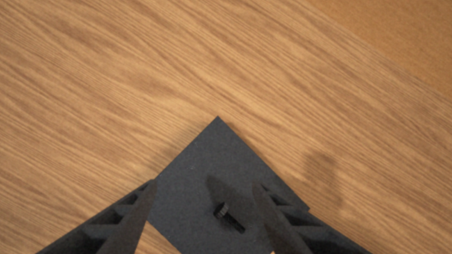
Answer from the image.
Prompt: how far do I still have to push forward to be even with the bolt at x=222, y=211
Roughly is fine.
Response: 5 cm

Prompt: Q: how far are the fingertips from the box at x=201, y=192? Roughly is fine.
Response: 9 cm

Prompt: How far should the end effector advance along its axis to be level with the spot at x=317, y=25? Roughly is fine.
Response: 21 cm

Prompt: Measure the sideways offset of the bolt at x=222, y=211 from the jaws. Roughly is fine.
Response: right 2 cm

Prompt: Robot: what's my move to the spot at x=125, y=55 in my own frame, on all axes? Roughly is fine.
Response: left 11 cm, up 11 cm, forward 17 cm

Prompt: Left or right of the claw is the spot at x=317, y=25?
Response: right

Prompt: How far apart are the jaw tips and the spot at x=240, y=127? Roughly is fine.
Response: 16 cm

